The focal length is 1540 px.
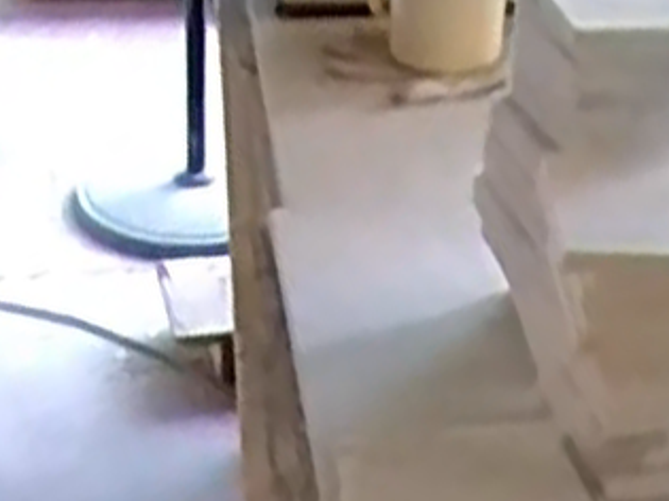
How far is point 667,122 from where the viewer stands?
0.71 meters

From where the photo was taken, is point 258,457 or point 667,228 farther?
point 258,457

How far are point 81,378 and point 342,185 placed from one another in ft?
4.05

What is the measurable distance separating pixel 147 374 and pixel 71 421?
0.445ft

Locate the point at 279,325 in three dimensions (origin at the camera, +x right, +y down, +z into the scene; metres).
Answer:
(-0.030, 0.042, 0.868)

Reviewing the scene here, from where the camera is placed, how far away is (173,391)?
2.21 meters

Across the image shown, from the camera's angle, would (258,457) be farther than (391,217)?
No

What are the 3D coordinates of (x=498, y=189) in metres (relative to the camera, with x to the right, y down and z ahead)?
(0.086, -0.032, 0.813)

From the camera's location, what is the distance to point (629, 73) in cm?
69.8

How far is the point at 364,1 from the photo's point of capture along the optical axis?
49.62 inches

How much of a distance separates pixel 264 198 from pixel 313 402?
254 millimetres

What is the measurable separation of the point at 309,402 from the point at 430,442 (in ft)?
0.29

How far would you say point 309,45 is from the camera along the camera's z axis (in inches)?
48.80

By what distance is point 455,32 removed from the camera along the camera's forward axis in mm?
1168

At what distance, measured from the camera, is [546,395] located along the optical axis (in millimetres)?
765

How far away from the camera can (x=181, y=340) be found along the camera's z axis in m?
2.23

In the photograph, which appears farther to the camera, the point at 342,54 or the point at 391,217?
the point at 342,54

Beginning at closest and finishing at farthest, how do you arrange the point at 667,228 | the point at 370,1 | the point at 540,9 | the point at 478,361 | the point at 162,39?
the point at 667,228
the point at 540,9
the point at 478,361
the point at 370,1
the point at 162,39

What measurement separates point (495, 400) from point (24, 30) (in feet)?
6.54

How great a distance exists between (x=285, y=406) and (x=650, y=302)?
0.787 feet

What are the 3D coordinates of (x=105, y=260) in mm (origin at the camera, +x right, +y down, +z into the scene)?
(-378, 15, 2603)

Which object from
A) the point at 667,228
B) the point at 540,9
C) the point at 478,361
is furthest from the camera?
the point at 478,361

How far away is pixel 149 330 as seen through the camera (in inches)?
100.32
